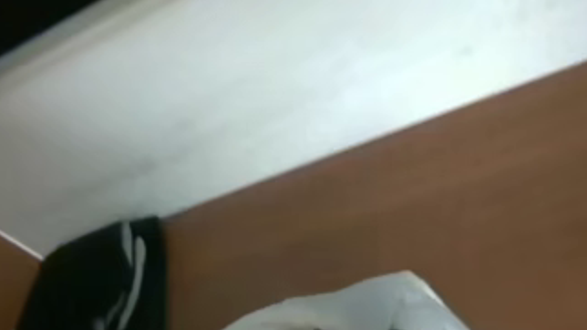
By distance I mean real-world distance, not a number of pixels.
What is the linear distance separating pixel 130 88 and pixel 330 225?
1.200ft

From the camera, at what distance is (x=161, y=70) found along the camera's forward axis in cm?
88.8

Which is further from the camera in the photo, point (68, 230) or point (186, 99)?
point (68, 230)

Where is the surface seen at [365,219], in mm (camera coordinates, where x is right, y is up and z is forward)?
(105, -77, 843)

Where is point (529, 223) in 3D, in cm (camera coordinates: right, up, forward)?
(28.5, -7.1, 69.2)

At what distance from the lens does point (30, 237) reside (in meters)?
1.248

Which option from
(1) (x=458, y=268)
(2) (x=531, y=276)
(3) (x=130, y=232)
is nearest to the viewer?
(2) (x=531, y=276)

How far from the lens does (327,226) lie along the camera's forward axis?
2.870 feet

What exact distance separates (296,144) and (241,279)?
0.235 meters

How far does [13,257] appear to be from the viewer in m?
1.248

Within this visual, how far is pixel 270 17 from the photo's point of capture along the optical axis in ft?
2.629

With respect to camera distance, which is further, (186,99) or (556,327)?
(186,99)

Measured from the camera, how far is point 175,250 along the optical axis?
40.92 inches

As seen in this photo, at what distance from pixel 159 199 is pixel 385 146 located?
456 millimetres

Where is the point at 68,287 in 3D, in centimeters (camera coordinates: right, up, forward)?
(-36.4, -19.8, 102.4)

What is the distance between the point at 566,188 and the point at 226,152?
549mm

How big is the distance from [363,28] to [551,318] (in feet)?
1.435

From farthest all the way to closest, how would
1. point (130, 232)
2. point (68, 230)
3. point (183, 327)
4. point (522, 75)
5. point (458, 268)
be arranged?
point (68, 230) → point (130, 232) → point (183, 327) → point (522, 75) → point (458, 268)

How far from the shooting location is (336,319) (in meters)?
0.090

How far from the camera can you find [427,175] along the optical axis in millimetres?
823

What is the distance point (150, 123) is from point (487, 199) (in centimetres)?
54.2

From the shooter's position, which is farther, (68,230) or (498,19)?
(68,230)

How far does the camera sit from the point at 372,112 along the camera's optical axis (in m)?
0.919
